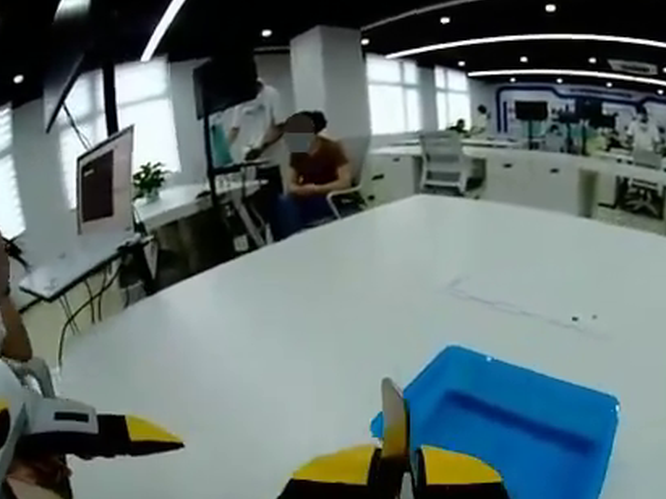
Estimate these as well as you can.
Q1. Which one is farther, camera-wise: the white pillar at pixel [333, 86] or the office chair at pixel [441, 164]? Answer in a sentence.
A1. The white pillar is farther.

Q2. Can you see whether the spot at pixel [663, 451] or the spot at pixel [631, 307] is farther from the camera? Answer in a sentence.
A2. The spot at pixel [631, 307] sits farther back.

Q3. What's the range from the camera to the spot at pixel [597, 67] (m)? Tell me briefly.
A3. 3.43 meters or so.

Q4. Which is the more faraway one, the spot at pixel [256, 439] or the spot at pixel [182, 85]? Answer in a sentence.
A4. The spot at pixel [182, 85] is deeper.

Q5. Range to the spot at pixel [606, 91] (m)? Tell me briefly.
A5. Somewhere near 3.68 meters.

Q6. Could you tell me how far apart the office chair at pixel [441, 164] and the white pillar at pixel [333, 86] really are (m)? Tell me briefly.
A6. roughly 1.97 meters

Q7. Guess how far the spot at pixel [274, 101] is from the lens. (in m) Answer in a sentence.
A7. I'd estimate 2.50 meters.

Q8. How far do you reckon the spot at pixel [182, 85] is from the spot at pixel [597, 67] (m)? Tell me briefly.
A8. Around 5.87 meters, point to point.

